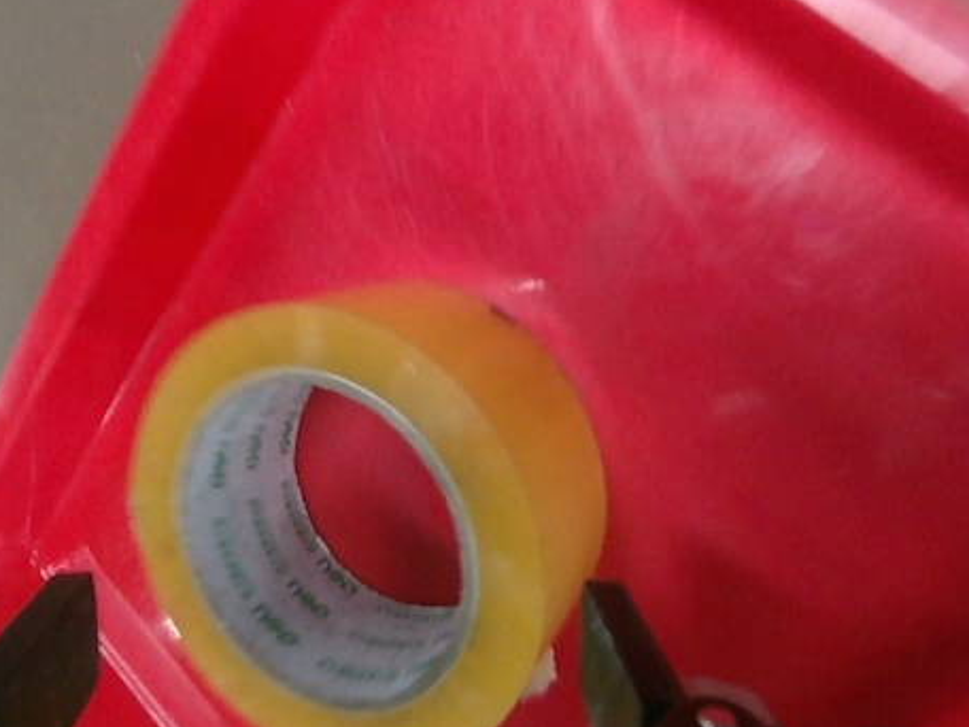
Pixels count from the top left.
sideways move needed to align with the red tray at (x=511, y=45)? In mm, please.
Right: 38mm

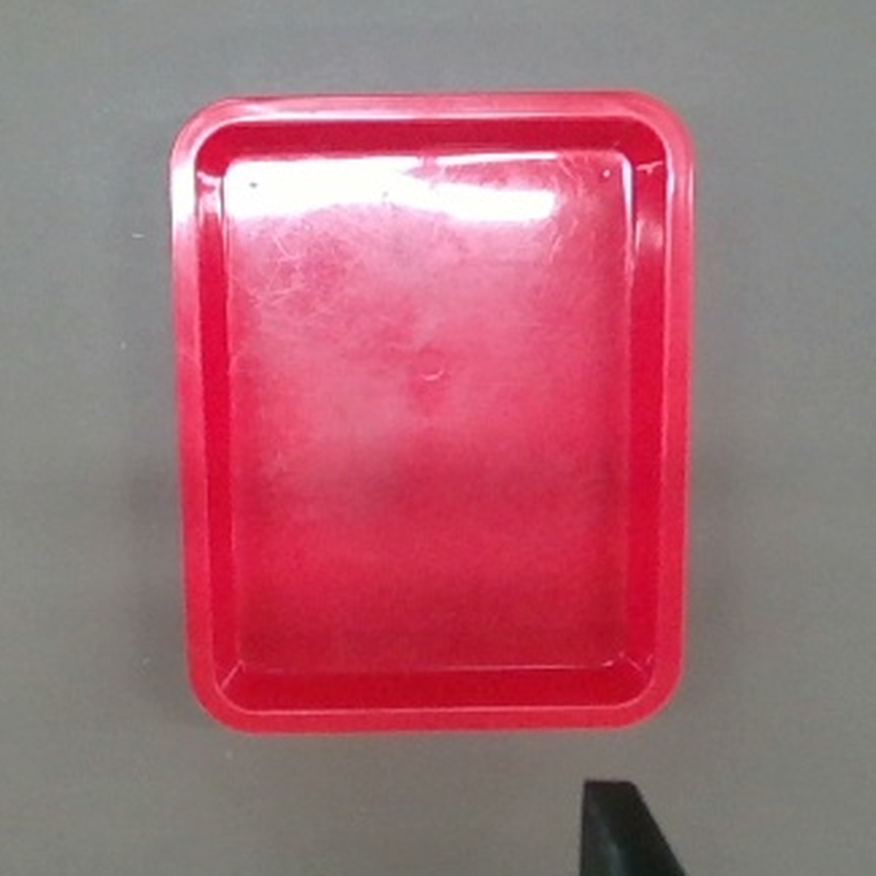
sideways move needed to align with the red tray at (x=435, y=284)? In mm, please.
Right: 58mm

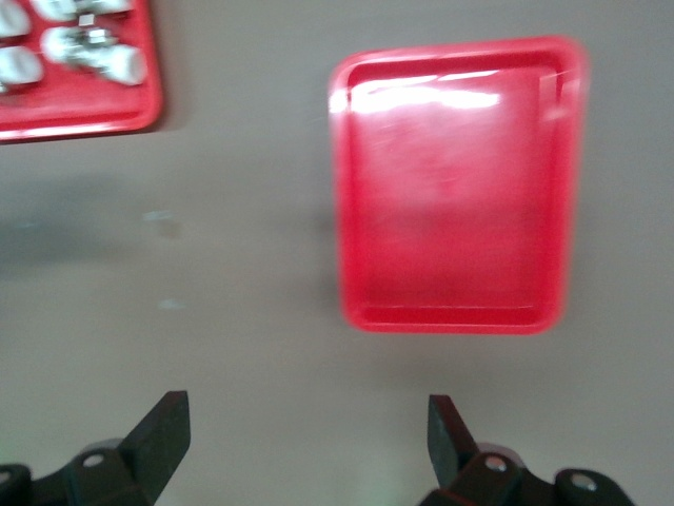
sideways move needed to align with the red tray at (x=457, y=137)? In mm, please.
Right: 152mm

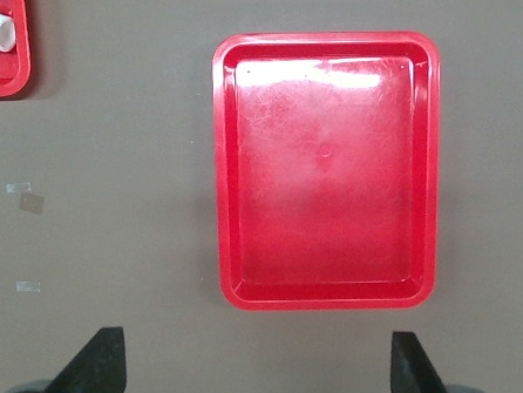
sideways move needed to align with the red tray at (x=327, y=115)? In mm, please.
Right: 58mm

